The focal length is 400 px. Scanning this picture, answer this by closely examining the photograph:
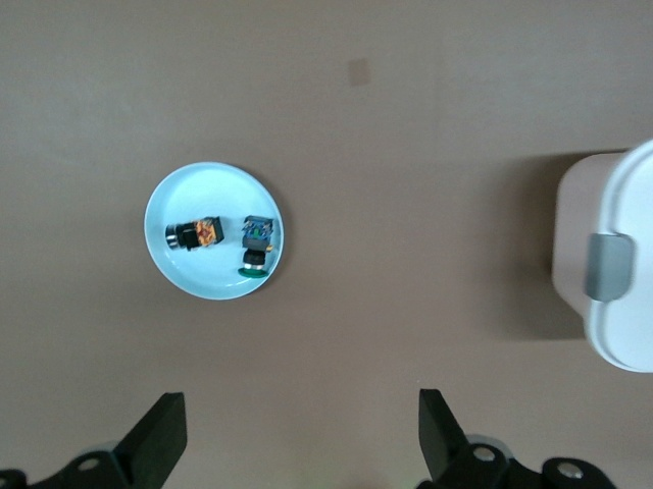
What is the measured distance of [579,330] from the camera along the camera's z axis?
0.546 meters

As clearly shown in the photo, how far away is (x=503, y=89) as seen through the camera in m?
0.471

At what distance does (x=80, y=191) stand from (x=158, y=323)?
0.695 feet

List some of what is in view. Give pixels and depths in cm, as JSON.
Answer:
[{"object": "orange switch", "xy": [196, 234], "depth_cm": 50.8}, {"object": "white lidded box", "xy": [615, 267], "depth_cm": 36.6}, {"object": "light blue plate", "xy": [205, 187], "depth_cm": 51.7}]

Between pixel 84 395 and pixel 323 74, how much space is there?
0.598 metres

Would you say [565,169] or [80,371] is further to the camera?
[80,371]

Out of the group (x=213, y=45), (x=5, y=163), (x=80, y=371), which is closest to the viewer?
(x=213, y=45)

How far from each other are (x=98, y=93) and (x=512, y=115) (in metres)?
0.517

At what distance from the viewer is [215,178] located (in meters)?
0.512

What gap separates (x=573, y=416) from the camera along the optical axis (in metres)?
0.581

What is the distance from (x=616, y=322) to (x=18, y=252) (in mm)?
746

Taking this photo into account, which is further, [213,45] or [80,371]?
[80,371]

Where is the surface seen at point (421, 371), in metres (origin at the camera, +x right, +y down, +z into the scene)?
(0.134, 0.178, 0.575)

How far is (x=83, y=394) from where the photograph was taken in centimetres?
61.4

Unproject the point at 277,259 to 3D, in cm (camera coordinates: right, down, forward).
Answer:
(-7.0, 1.3, 52.2)

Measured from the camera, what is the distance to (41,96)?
0.500m

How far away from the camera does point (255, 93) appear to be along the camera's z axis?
19.14 inches

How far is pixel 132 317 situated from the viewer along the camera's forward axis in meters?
0.575
